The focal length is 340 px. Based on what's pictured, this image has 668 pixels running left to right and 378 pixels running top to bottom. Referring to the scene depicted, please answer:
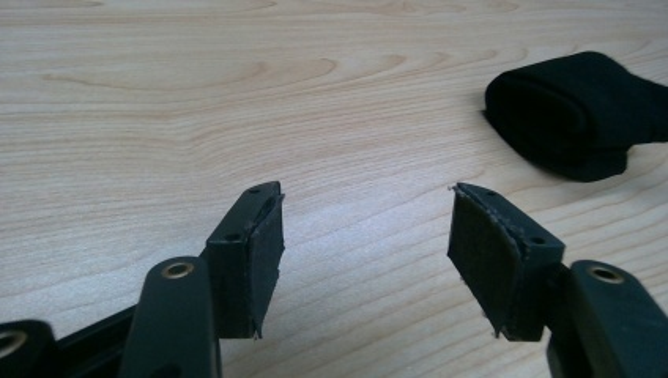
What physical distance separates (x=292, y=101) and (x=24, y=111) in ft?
0.369

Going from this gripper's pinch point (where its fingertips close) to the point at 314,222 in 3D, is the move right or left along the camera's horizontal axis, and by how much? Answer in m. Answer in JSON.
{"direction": "left", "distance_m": 0.018}

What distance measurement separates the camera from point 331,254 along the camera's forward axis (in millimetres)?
135

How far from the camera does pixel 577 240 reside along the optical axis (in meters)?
0.168

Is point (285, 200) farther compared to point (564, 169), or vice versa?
point (564, 169)

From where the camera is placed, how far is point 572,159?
0.181 m

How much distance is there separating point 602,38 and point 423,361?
1.158 feet

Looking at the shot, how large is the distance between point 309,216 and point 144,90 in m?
0.099

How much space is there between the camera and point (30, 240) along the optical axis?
0.113 metres

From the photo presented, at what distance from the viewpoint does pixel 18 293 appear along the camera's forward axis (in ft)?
0.342

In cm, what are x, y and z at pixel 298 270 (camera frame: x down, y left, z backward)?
(3.0, 1.3, -12.8)

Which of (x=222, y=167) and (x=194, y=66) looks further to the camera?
(x=194, y=66)

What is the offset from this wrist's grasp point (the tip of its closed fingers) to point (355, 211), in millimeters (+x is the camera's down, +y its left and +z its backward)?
(2, 1, -35)

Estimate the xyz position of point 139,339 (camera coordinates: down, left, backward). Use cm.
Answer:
(1.9, 2.5, -4.4)

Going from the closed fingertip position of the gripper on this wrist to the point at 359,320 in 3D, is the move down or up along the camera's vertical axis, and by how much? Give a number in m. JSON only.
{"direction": "down", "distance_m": 0.040}

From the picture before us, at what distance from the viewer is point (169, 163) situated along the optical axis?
0.462 ft

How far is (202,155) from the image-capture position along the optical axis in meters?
0.147

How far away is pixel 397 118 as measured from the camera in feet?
0.615

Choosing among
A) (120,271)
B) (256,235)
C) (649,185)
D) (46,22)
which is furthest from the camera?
(649,185)

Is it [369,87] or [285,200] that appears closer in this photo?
[285,200]

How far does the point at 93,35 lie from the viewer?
0.561 ft

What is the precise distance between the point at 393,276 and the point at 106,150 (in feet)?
0.413

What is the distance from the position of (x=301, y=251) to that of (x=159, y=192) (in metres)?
0.060

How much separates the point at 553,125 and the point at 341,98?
0.369 feet

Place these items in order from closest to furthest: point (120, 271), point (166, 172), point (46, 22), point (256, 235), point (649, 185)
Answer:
point (256, 235)
point (120, 271)
point (166, 172)
point (46, 22)
point (649, 185)

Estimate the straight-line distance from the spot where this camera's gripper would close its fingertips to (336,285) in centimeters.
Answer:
3.3

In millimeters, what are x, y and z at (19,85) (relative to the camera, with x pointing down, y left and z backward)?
(-44, 134, -145)
